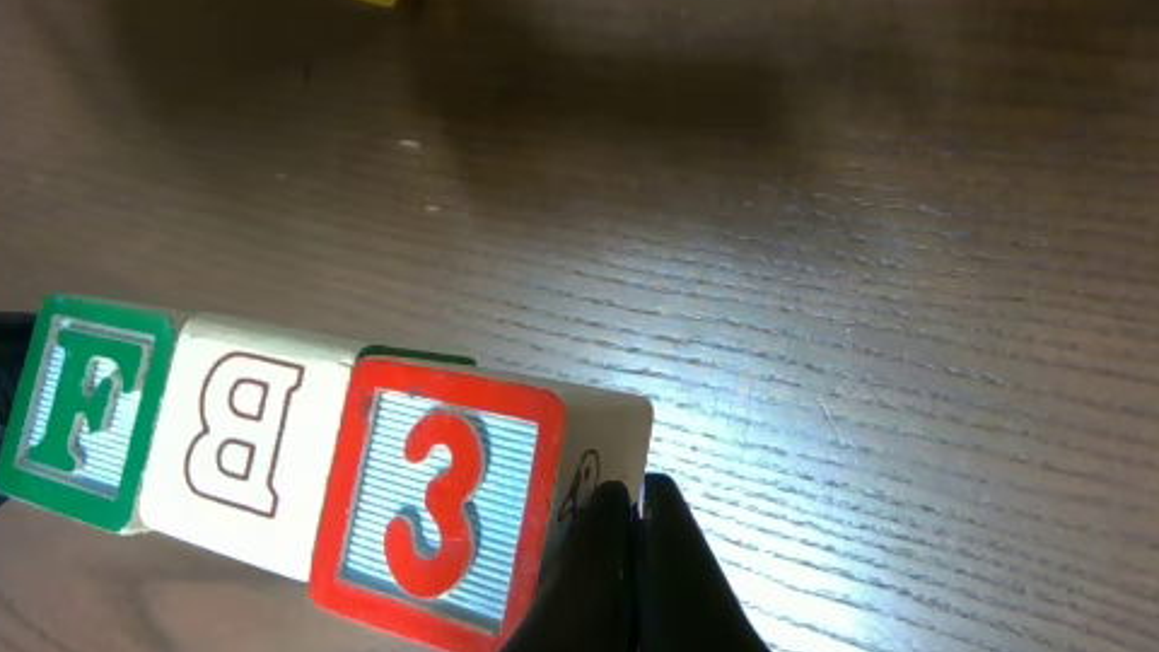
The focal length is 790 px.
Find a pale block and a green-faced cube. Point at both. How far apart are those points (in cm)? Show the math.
Pale block: at (240, 462), depth ≈ 9.8 cm
Green-faced cube: at (100, 353), depth ≈ 11.1 cm
Difference across the image ≈ 2.9 cm
Depth difference = 11.1 − 9.8 = 1.3 cm
Total distance = √(difference across the image² + depth difference²) = √(2.9² + 1.3²) = 3.2 cm
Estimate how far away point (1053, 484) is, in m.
0.16
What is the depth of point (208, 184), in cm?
22.9
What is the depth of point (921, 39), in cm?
15.8
